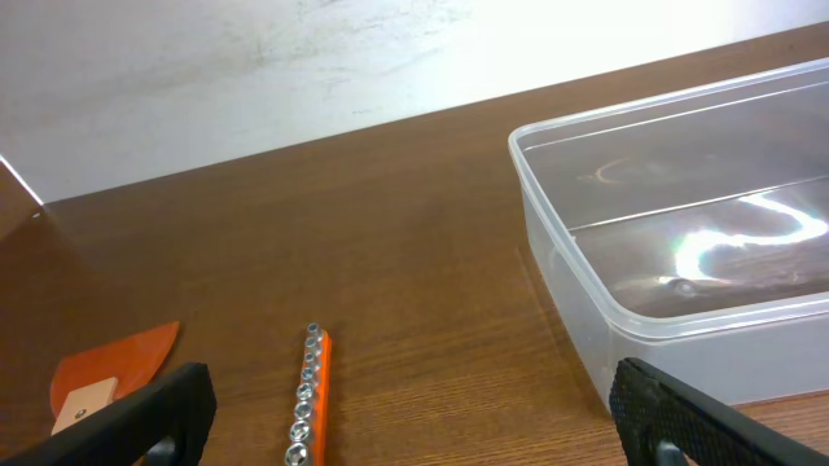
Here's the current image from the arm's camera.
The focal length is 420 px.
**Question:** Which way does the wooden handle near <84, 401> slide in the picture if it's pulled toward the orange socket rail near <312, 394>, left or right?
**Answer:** right

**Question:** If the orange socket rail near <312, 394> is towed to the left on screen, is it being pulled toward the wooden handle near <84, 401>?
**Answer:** yes

